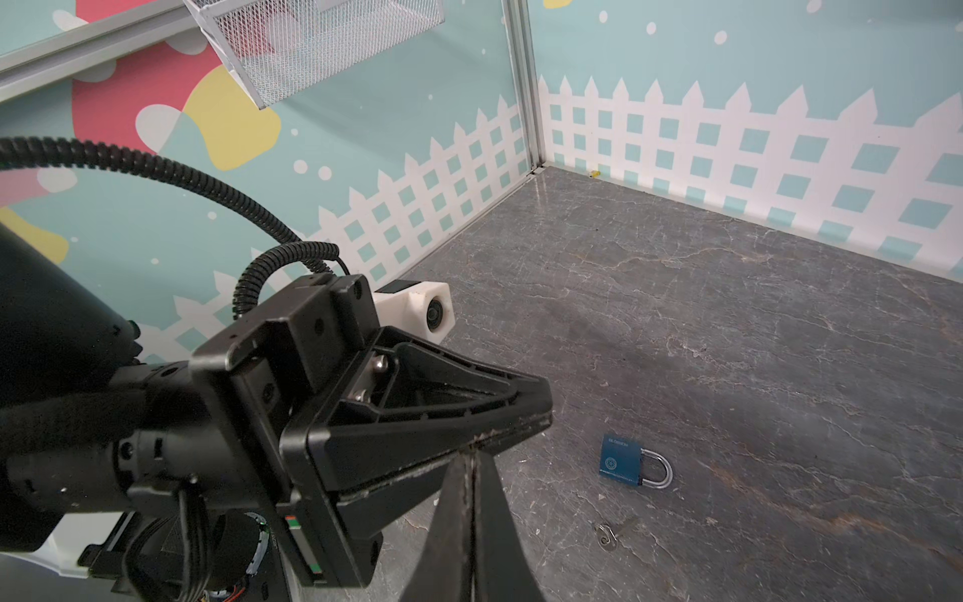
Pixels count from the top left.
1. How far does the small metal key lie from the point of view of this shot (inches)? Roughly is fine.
12 in
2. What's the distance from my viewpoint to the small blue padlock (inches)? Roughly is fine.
13 in
